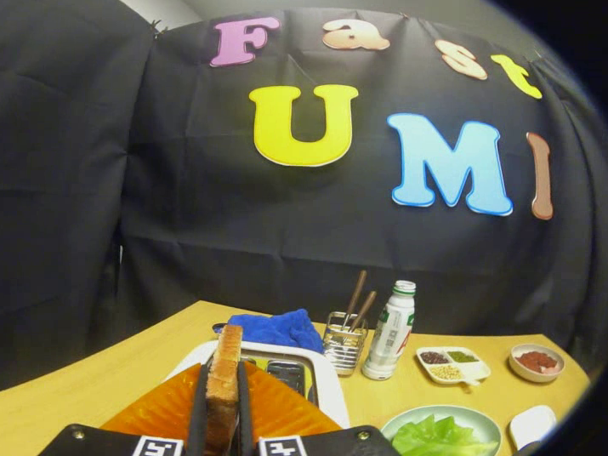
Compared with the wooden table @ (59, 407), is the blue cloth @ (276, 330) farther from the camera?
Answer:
Yes
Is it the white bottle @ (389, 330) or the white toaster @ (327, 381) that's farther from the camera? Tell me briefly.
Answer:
The white bottle is deeper.
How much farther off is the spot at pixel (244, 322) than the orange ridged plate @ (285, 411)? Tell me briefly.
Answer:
by 16 inches
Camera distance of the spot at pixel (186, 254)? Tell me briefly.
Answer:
Depth: 31 inches.
